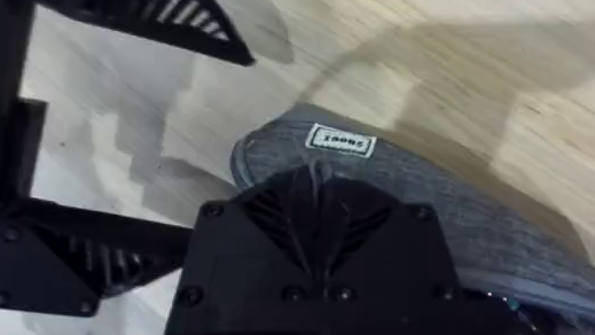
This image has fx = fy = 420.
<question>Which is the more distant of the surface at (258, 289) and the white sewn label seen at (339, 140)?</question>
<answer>The white sewn label seen at (339, 140).</answer>
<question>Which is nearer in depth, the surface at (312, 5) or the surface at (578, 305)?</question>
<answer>The surface at (578, 305).</answer>
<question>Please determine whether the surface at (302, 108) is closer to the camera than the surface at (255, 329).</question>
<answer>No.</answer>
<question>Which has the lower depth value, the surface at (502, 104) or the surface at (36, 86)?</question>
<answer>The surface at (502, 104).</answer>
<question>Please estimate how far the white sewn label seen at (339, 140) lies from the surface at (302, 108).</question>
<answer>2.6 inches.</answer>
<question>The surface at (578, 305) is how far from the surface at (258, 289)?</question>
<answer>5.6 inches.</answer>
